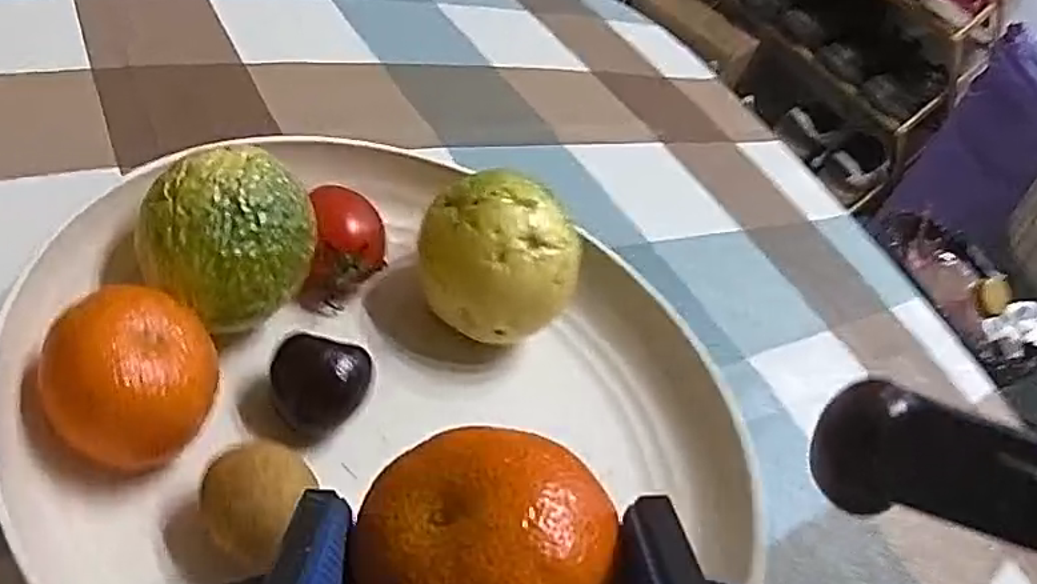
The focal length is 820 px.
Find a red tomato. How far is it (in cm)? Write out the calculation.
Position in the image: (347, 227)
Edges: (345, 295), (349, 189)
Size in pixels = √((349 − 345)² + (295 − 189)²) = 106 px
Real size ≈ 3.1 cm
Distance from the camera = focal length × real size / size in pixels = 820 × 3.1 / 106 = 24.0 cm
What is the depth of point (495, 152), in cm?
34.1
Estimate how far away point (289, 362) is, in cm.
19.6
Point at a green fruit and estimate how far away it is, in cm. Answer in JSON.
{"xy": [228, 220], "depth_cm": 19.1}
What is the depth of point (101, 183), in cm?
24.6
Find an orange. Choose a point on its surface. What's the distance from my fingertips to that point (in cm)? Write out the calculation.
Where the fingertips would meet: at (482, 515), depth ≈ 13.1 cm
Orange: at (488, 534), depth ≈ 10.7 cm
Forward = object depth − fingertip depth = 10.7 − 13.1 = -2.4 cm
Right of the fingertips ≈ 0.1 cm
Down from the fingertips ≈ -0.4 cm
Distance = √(forward² + right² + down²) = √((-2.4)² + 0.1² + (-0.4)²) = 2.4 cm
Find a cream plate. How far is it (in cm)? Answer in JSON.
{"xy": [117, 558], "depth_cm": 16.0}
